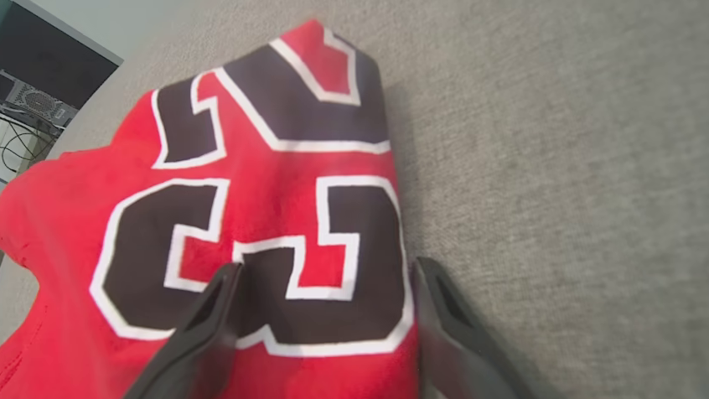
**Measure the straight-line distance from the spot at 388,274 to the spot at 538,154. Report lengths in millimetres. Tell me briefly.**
The spot at 388,274 and the spot at 538,154 sit about 46 mm from each other.

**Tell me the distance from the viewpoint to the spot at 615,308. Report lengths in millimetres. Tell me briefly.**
Along the camera's viewing axis, the spot at 615,308 is 82 mm out.

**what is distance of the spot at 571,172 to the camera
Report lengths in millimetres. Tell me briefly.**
The z-distance from the camera to the spot at 571,172 is 97 mm.

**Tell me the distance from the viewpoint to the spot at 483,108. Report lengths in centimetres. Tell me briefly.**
The spot at 483,108 has a depth from the camera of 11.8 cm.

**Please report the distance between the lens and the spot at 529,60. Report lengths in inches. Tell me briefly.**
The distance between the lens and the spot at 529,60 is 4.5 in.

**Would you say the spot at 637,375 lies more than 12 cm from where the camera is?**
no

